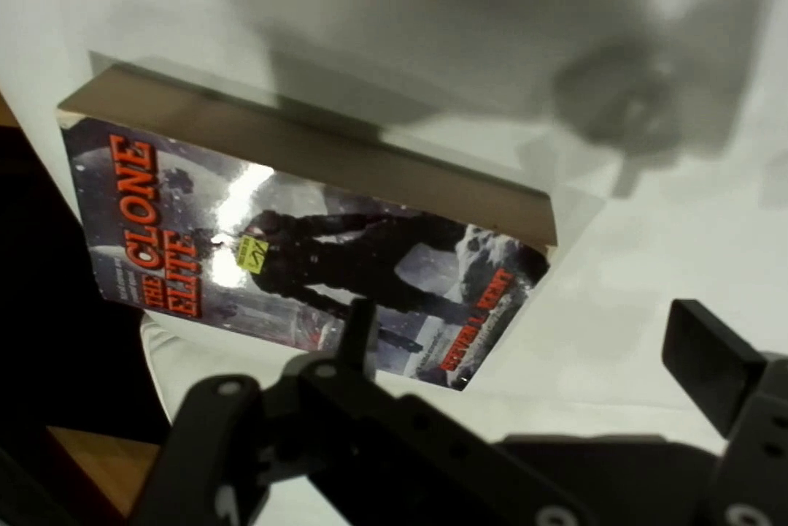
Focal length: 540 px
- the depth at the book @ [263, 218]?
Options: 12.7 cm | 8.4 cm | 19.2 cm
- 19.2 cm
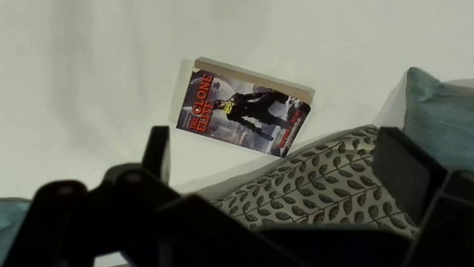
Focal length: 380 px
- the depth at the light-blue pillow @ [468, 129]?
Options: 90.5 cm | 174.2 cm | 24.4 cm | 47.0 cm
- 47.0 cm
